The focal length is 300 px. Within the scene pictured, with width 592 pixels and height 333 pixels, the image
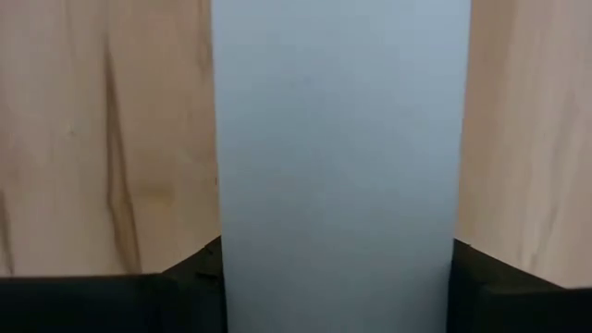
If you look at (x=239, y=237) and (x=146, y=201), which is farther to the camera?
(x=146, y=201)

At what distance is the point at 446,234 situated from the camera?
6.3 cm

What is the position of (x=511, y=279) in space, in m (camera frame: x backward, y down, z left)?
(-0.061, 0.023, -0.044)

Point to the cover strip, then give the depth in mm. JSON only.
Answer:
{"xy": [337, 158], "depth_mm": 59}

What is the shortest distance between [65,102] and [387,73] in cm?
11.2

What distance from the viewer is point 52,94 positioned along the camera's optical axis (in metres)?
0.105

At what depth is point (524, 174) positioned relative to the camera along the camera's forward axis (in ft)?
0.462

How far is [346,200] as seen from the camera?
61 millimetres

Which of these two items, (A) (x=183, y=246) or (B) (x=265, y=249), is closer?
(B) (x=265, y=249)

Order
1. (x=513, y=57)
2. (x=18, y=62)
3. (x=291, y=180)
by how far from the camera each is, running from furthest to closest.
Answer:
(x=513, y=57) > (x=18, y=62) > (x=291, y=180)

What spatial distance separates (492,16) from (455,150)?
103 millimetres

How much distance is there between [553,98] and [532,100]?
0.038 feet

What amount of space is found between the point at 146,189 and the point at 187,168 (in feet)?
0.057

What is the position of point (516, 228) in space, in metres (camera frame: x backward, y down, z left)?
(-0.145, 0.030, -0.107)

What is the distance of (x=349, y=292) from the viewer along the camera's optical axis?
6.4 centimetres

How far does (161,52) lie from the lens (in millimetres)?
110

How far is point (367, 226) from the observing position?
0.062m

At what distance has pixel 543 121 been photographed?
5.44 inches
